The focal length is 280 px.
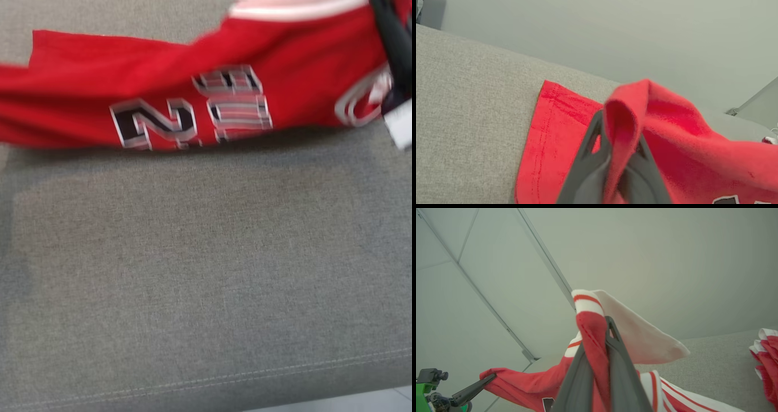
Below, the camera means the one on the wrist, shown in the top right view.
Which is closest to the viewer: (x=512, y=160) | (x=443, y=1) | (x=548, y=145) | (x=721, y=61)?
(x=512, y=160)

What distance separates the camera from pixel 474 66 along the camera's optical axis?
11.63 inches

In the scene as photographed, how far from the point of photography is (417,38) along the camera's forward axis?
287 mm

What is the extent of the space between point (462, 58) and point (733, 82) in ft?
2.538

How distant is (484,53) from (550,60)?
36.7 cm

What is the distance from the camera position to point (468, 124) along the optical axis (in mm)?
238

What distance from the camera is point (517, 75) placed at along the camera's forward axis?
1.052 feet

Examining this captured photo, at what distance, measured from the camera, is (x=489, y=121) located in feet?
0.824

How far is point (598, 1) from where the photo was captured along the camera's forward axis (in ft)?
1.964

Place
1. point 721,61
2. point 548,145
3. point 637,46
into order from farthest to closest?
point 721,61
point 637,46
point 548,145

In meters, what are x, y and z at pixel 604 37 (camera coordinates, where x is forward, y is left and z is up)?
(0.664, -0.019, 0.155)

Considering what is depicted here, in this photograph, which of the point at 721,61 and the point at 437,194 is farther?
the point at 721,61

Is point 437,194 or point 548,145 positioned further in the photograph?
point 548,145

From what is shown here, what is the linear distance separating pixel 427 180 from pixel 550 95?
0.148 m

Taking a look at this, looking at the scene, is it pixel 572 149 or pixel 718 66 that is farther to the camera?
pixel 718 66

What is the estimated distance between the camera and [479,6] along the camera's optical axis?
0.569m

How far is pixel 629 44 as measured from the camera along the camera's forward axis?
68.8 centimetres

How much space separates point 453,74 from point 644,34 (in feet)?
1.622

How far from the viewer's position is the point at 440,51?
288mm

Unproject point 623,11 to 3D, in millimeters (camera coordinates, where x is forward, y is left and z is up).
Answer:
(622, -60, 204)

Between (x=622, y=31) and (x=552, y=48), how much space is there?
0.569 feet

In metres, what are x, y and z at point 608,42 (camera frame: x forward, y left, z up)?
(0.677, -0.029, 0.145)

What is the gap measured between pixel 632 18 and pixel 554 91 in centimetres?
39.3
